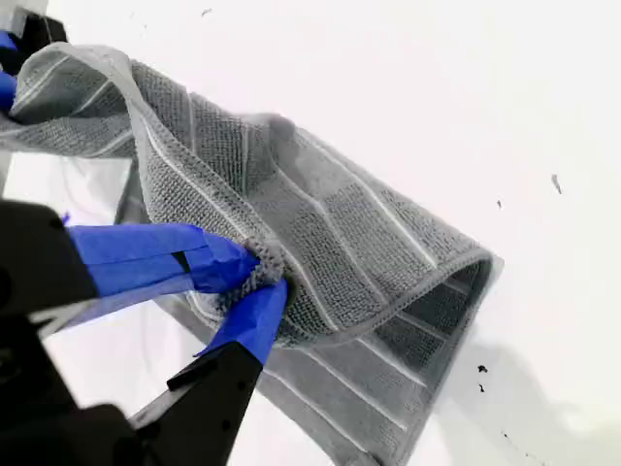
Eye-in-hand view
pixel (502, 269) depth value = 7.6 inches
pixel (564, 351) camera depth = 7.0 inches
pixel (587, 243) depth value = 7.0 inches
